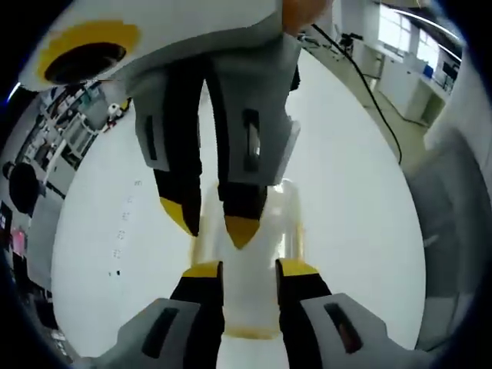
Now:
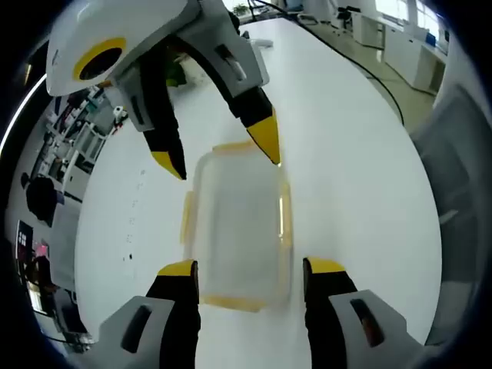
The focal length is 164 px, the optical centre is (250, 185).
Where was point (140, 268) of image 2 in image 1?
[129, 286]
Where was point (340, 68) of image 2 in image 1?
[346, 104]
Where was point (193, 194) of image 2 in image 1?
hidden
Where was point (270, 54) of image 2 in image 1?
hidden
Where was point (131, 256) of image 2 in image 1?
[118, 272]
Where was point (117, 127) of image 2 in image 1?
[110, 126]
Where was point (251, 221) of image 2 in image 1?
[254, 254]
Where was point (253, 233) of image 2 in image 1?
[255, 266]
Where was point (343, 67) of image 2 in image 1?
[349, 102]
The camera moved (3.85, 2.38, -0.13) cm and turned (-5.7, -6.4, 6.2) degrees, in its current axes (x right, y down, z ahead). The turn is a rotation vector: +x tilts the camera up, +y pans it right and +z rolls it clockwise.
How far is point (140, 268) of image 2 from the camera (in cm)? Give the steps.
Same point in image 1: (129, 286)
Lens distortion: too large to triangulate
Depth ~ 24.5 cm
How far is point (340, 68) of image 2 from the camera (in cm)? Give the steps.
Same point in image 1: (346, 104)
Lens distortion: too large to triangulate
Depth ~ 31.7 cm
